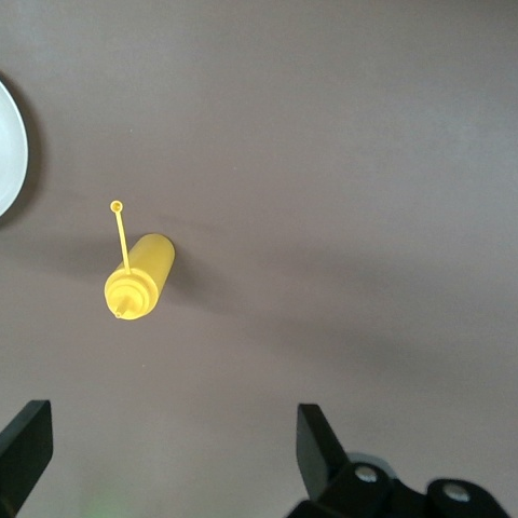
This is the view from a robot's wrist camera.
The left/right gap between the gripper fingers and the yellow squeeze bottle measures 48 mm left.
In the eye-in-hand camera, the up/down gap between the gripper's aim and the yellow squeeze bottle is 17 mm up.
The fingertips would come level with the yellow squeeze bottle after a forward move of 193 mm.
